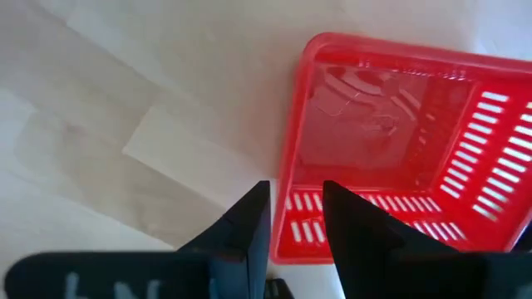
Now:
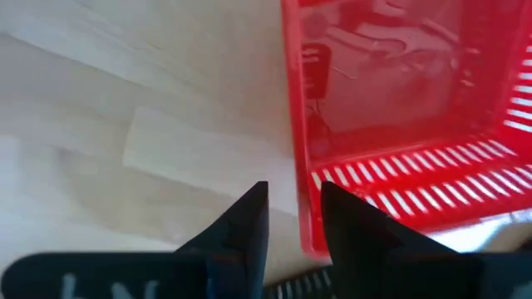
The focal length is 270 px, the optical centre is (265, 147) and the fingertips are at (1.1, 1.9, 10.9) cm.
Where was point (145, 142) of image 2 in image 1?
[147, 136]
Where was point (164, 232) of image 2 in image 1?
[140, 219]
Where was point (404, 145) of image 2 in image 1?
[363, 187]
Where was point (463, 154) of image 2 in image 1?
[406, 203]
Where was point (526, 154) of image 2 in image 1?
[450, 214]
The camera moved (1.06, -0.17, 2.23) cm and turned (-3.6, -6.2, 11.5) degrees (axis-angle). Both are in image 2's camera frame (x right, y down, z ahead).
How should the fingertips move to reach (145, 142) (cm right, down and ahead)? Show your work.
Match in image 1: (147, 136)
Lens distortion: small
With the camera's turn undone = (147, 136) rotated by (3.6, 6.2, -11.5) degrees = (179, 140)
Shift in x = 179 − 145 = 34 px
Pixels from centre = 179 − 265 = -86 px
Depth = (focal length × move right − pixels from centre × move ahead) ÷ shift = (270 × 1.06 − (-86) × 2.23) ÷ 34 = (286.2 − (-191.78)) ÷ 34 = 477.98 ÷ 34 = 14.1 cm
Right of the camera = (x − centre x) × depth ÷ focal length = (145 − 265) × 14.1 ÷ 270 = -6.3 cm
Down from the camera = (y − centre y) × depth ÷ focal length = (142 − 147) × 14.1 ÷ 270 = -0.3 cm
Offset = (right, down, depth) − fingertips = (-6.3, -0.3, 14.1) − (1.1, 1.9, 10.9) = (-7.4, -2.2, 3.2) cm
Between the fingers? no
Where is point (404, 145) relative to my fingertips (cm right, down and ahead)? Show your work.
Match in image 1: (363, 187)
Lens distortion: small
With the camera's turn undone = (363, 187) rotated by (3.6, 6.2, -11.5) degrees = (401, 147)
Shift in x = 401 − 404 = -3 px, too small to triangulate
Depth by eye ≈ 15.8 cm
Right of the camera = (x − centre x) × depth ÷ focal length = (404 − 265) × 15.8 ÷ 270 = 8.1 cm
Down from the camera = (y − centre y) × depth ÷ focal length = (145 − 147) × 15.8 ÷ 270 = -0.1 cm
Offset = (right, down, depth) − fingertips = (8.1, -0.1, 15.8) − (1.1, 1.9, 10.9) = (7.0, -2.0, 4.9) cm
Between the fingers? no
